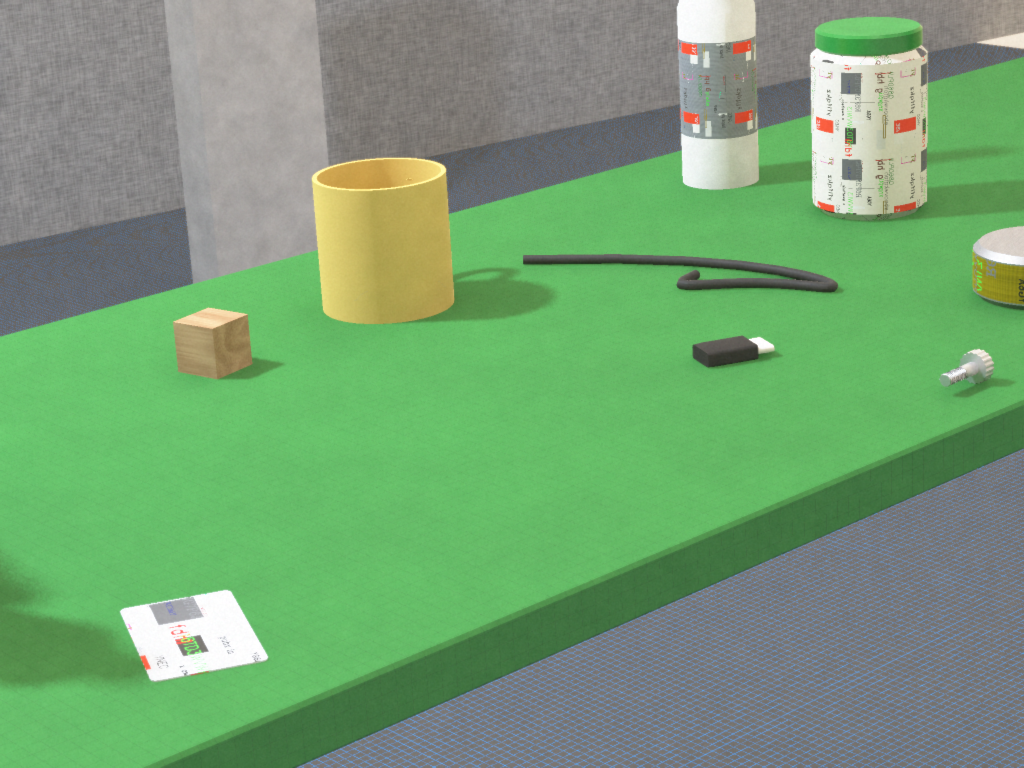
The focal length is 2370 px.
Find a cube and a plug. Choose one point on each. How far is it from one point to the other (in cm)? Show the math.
Cube: pixel (212, 343), depth: about 146.2 cm
Plug: pixel (730, 350), depth: about 143.7 cm
Offset across the image: about 31.7 cm
Depth offset = 146.2 - 143.7 = 2.5 cm
Straight-line distance = sqrt(offset across the image^2 + depth offset^2) = sqrt(31.7^2 + 2.5^2) = 31.8 cm
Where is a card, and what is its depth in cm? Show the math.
Pixel: (192, 636)
Edges: (135, 646), (248, 624)
Span in pixels = sqrt((248 - 135)^2 + (646 - 624)^2) = 115 px
Physical span: about 5.3 cm
Depth = focal length * physical span / span in pixels = 2370 * 5.3 / 115 = 109.2 cm
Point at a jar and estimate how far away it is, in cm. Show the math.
Pixel: (869, 118)
Edges: (869, 17), (869, 219)
Span in pixels = 219 - 17 = 202 px
Physical span: about 14.9 cm
Depth = focal length * physical span / span in pixels = 2370 * 14.9 / 202 = 174.8 cm
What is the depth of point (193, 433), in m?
1.376
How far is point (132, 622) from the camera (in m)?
1.125
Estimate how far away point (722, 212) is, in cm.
178.0
